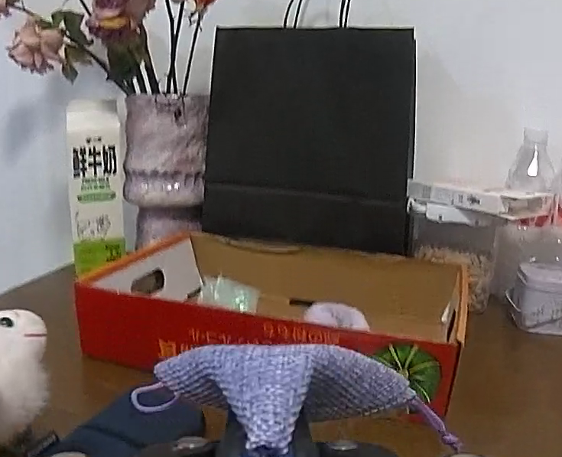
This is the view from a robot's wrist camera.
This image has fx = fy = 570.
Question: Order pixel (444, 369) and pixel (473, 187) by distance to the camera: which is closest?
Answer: Pixel (444, 369)

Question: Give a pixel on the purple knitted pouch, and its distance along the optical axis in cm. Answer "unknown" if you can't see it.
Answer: (287, 383), 11.7 centimetres

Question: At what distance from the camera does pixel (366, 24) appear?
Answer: ~72.1 centimetres

